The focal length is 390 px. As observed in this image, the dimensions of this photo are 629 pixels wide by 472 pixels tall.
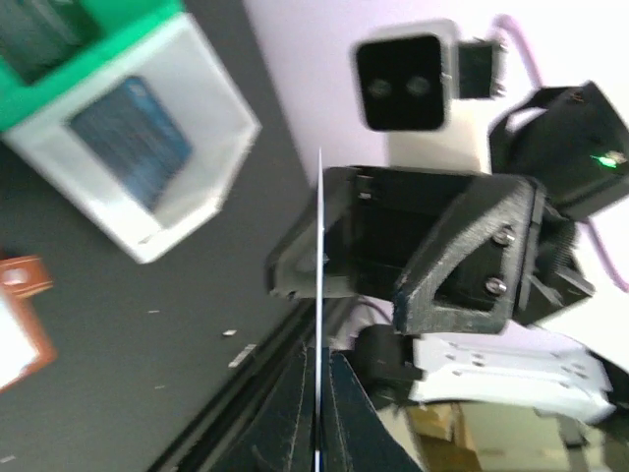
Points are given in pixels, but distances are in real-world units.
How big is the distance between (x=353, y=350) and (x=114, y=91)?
1.164 feet

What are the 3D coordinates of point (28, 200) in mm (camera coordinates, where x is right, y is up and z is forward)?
(-193, 26, 256)

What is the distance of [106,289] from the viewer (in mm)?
291

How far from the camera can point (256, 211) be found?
0.506 metres

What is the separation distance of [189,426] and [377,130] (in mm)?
290

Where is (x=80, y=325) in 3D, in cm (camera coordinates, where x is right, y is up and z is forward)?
(-16.4, -6.0, 26.6)

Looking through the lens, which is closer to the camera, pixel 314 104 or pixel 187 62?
pixel 187 62

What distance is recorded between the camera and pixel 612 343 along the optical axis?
31.5 cm

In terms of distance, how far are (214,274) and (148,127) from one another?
0.156 meters

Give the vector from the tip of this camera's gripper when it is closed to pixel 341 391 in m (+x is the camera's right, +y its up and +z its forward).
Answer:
(0.004, 0.006, -0.026)

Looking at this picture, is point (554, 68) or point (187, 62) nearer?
point (187, 62)

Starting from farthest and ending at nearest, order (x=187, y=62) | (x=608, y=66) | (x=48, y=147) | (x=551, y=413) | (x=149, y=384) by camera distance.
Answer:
(x=608, y=66)
(x=551, y=413)
(x=187, y=62)
(x=149, y=384)
(x=48, y=147)

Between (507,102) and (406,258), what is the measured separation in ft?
1.632

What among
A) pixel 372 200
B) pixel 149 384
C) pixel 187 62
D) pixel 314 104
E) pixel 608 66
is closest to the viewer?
pixel 372 200

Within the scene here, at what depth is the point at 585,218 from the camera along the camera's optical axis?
0.234 metres

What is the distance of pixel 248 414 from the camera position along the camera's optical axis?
39.1 centimetres

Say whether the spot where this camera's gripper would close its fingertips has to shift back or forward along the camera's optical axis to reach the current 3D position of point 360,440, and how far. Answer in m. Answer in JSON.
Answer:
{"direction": "back", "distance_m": 0.041}

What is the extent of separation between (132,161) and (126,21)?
12.8cm

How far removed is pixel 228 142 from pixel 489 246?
0.291 m

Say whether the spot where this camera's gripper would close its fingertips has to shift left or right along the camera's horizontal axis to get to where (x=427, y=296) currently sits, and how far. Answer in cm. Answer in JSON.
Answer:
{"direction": "right", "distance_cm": 3.6}

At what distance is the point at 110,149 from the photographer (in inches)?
11.99

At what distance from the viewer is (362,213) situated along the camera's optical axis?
0.197 m

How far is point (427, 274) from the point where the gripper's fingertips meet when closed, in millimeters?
50

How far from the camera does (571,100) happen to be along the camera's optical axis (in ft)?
0.683

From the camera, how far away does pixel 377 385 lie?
1.331 feet

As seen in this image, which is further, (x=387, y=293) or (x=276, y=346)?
(x=276, y=346)

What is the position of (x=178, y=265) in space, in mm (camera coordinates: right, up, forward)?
(-129, -24, 361)
